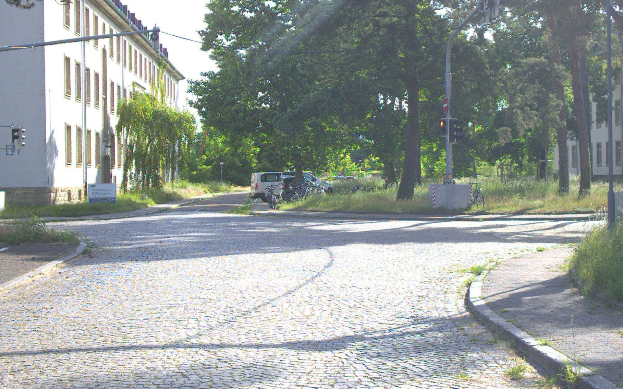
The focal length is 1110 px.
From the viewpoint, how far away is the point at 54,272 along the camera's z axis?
61.3ft

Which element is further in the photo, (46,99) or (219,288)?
(46,99)

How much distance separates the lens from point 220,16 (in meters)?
60.8

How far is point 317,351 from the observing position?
976 cm

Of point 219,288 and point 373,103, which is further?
point 373,103

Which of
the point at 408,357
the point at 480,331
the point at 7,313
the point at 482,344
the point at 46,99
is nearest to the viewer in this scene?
the point at 408,357

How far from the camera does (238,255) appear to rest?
2069 centimetres

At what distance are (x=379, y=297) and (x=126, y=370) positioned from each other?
5.92 meters

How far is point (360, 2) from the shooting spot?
45.5 m

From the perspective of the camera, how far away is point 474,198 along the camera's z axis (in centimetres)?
4045

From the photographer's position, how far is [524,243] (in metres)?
24.8

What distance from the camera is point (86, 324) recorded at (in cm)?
1166

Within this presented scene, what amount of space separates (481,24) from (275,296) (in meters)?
27.8

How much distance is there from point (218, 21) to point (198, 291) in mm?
45975

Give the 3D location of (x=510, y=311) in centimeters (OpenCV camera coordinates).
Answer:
(216, 129, 1197)

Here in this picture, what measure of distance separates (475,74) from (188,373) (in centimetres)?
3566

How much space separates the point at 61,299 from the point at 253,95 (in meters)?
45.3

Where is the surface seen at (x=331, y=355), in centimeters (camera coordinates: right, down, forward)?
(19, 141, 953)

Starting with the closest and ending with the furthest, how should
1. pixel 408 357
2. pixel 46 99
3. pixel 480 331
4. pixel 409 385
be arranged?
pixel 409 385
pixel 408 357
pixel 480 331
pixel 46 99

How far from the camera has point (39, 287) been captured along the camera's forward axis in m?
16.5

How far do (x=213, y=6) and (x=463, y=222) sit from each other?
3346 cm

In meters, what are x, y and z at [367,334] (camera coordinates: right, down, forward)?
(0.57, 1.39, 10.83)

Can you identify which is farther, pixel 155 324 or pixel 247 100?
pixel 247 100
